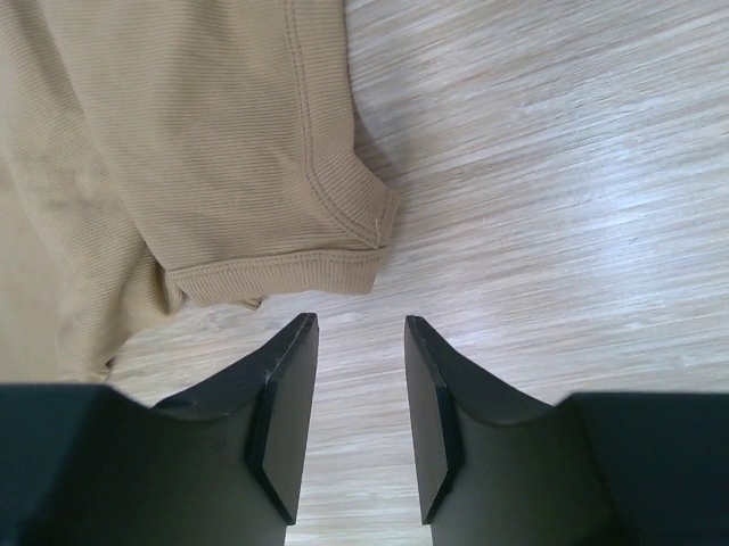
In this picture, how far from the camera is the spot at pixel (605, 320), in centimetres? Its depth is about 18.9cm.
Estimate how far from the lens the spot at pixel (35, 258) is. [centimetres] The depth is 25.3cm.
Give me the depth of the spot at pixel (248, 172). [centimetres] It's roughly 19.2cm from the lens.
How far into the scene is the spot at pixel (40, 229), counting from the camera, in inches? The camera is 8.7in from the spot at pixel (40, 229).
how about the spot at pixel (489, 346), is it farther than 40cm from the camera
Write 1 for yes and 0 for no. 0
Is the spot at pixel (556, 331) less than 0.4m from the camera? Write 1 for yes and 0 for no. 1
